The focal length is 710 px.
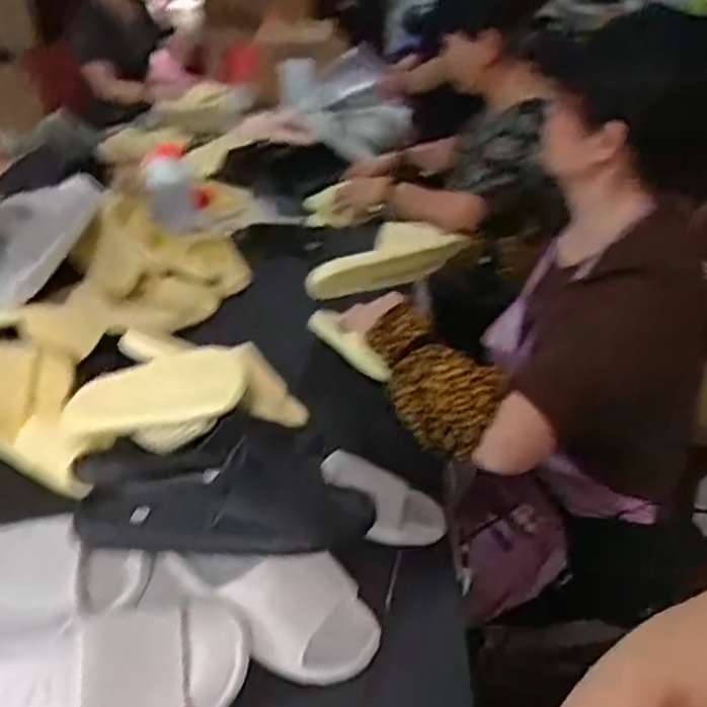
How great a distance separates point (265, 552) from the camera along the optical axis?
2.141 ft

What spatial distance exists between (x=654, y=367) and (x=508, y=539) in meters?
0.33

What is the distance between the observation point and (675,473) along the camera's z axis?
3.693ft

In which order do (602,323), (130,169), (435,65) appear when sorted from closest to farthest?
(602,323), (130,169), (435,65)

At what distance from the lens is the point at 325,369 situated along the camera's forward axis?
1.24 metres

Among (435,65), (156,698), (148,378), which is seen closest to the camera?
(156,698)

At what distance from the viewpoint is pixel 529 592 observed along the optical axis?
1065mm

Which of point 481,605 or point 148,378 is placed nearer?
point 148,378

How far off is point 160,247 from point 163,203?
0.32 metres

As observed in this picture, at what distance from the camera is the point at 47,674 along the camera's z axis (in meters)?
0.59

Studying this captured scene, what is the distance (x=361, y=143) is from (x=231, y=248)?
3.842ft

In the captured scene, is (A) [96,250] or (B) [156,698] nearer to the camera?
(B) [156,698]

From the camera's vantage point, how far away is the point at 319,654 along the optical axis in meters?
0.64

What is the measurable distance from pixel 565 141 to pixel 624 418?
16.45 inches

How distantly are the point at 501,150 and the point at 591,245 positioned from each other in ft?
1.86

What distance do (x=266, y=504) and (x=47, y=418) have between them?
1.156 feet

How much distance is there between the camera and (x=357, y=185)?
1.65m

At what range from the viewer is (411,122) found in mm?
2393

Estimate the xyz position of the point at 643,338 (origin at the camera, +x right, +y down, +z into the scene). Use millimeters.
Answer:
(408, -21, 1004)

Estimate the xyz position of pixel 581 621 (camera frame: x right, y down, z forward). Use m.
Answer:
(0.357, 0.419, 1.116)

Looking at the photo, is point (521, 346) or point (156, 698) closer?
point (156, 698)

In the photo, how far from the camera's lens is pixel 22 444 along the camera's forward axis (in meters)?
0.90

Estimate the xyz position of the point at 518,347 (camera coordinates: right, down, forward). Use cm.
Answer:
(23.9, -0.8, 103.6)
